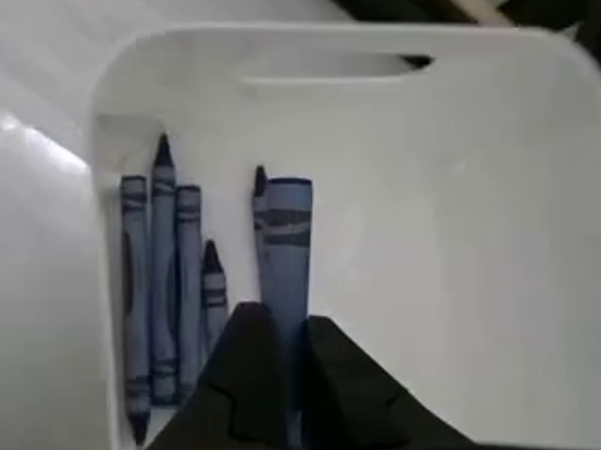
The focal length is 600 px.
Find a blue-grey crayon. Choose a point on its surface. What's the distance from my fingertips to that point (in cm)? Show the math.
Where the fingertips would meet: at (282, 342), depth ≈ 10.9 cm
Blue-grey crayon: at (164, 285), depth ≈ 19.9 cm
Forward = object depth − fingertip depth = 19.9 − 10.9 = 9.0 cm
Right of the fingertips ≈ -3.1 cm
Down from the fingertips ≈ -0.4 cm
Distance = √(forward² + right² + down²) = √(9.0² + (-3.1)² + (-0.4)²) = 9.5 cm
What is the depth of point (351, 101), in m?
0.213
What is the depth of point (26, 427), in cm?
18.9
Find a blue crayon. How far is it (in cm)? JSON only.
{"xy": [133, 188], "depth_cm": 20.0}
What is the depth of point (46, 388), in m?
0.191
